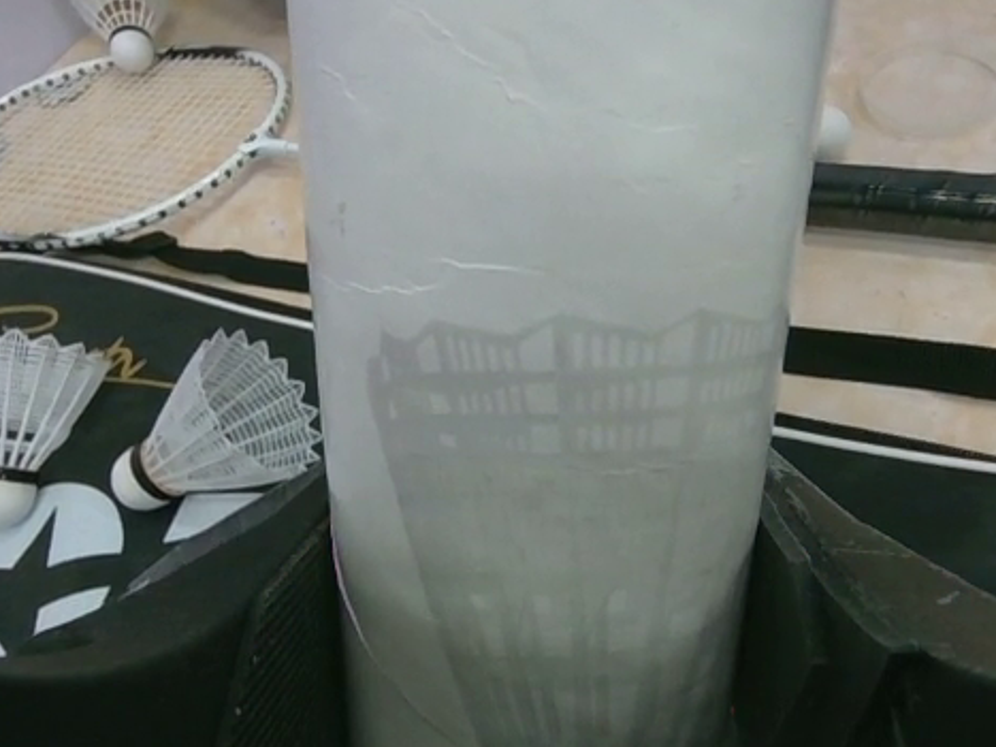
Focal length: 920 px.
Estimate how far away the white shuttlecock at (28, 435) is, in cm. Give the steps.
True size ~ 7.3 cm
Edges: (28, 338), (28, 511)
Apparent size = 511 - 338 = 173 px
Distance from the camera = focal length * true size / apparent size = 920 * 7.3 / 173 = 38.8 cm
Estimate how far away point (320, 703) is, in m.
0.10
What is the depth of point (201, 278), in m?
0.47
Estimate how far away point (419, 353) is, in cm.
8.5
